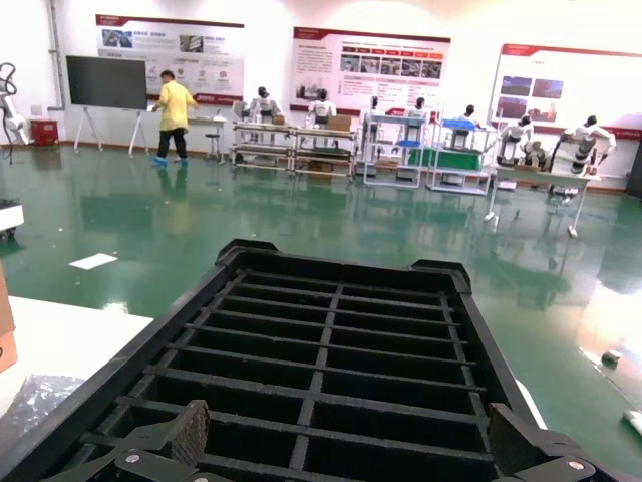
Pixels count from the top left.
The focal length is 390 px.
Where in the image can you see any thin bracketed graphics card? Can't see any thin bracketed graphics card.
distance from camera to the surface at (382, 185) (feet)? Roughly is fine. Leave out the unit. 20
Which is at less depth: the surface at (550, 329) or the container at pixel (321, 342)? container at pixel (321, 342)
